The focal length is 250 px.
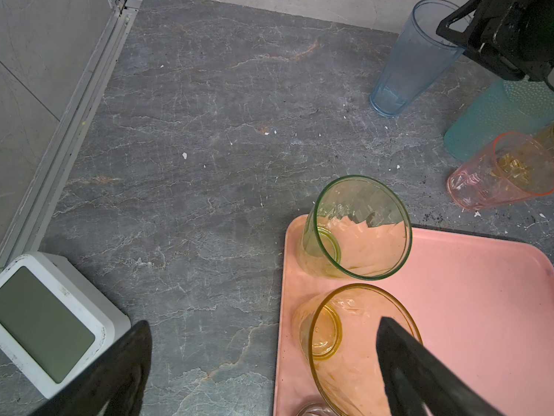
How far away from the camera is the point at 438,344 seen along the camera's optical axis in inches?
12.90

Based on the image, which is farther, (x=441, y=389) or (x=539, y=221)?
(x=539, y=221)

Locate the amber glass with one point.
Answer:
(352, 349)

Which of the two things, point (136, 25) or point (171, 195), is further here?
point (136, 25)

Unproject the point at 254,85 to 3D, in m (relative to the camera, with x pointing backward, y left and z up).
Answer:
(-0.416, 0.039, 0.197)

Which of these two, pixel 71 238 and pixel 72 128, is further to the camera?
pixel 72 128

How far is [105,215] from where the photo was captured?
321mm

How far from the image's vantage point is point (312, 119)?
410 mm

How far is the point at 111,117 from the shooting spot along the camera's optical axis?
364 millimetres

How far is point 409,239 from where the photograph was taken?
0.210 meters

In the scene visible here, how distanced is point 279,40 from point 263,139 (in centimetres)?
20.8

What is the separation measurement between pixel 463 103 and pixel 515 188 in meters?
0.232

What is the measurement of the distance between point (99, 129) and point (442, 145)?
1.812ft

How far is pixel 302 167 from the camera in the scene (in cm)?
38.1

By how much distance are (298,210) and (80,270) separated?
0.942 ft

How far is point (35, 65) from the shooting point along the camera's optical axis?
0.342m

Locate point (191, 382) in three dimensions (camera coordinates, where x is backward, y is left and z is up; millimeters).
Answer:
(-281, 96, -181)

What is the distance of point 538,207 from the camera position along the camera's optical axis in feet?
1.363
